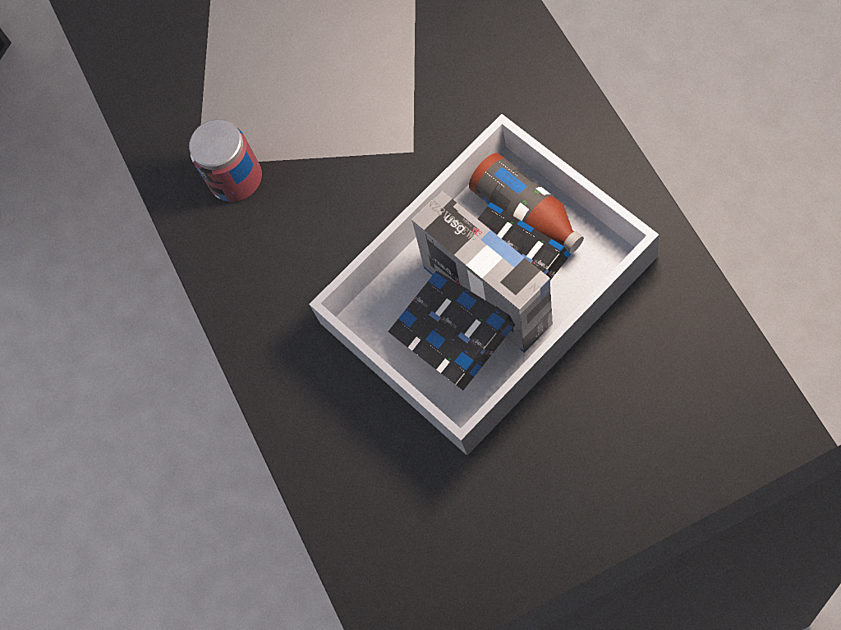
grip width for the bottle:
6 cm
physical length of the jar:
13 cm
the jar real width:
8 cm
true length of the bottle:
19 cm
